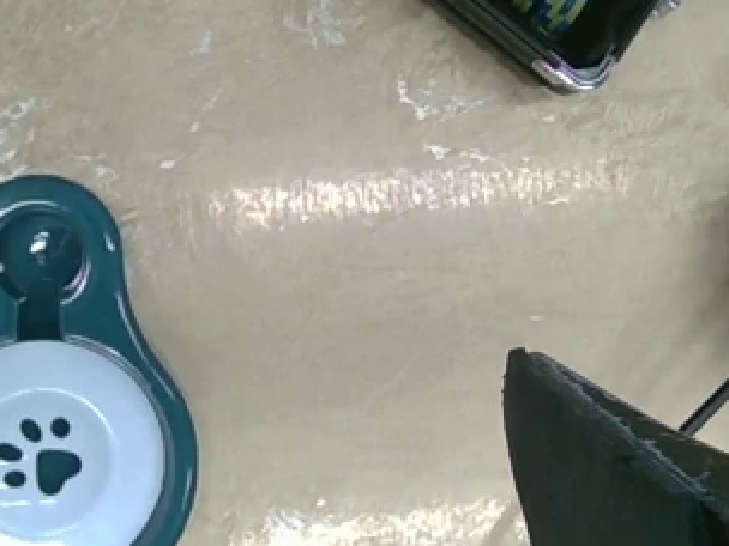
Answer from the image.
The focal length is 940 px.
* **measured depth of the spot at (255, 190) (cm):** 38
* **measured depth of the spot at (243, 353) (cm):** 39
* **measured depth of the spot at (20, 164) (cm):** 36
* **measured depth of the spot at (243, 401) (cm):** 39
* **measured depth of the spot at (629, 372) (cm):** 43
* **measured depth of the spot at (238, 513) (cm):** 39
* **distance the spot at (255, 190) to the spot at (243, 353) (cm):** 7
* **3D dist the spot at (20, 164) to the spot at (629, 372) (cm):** 28
